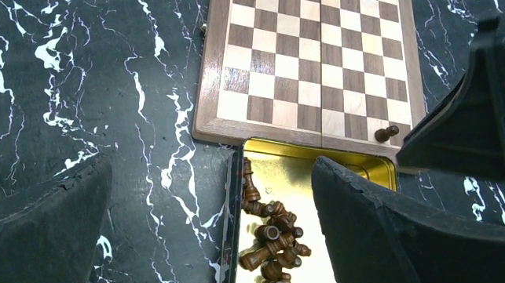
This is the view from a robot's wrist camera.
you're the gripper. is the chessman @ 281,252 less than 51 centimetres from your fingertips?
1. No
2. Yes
2
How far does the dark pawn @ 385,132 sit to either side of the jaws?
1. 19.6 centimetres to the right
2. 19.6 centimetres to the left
1
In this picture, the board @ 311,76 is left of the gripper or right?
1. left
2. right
2
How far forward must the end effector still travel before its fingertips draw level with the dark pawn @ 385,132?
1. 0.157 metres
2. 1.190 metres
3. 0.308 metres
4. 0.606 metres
1
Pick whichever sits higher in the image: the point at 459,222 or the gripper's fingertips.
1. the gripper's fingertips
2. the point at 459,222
1
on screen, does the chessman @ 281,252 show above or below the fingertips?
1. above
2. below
2
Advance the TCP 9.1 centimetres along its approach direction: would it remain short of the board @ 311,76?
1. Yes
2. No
1
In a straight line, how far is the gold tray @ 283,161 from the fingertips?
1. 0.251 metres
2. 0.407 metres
1
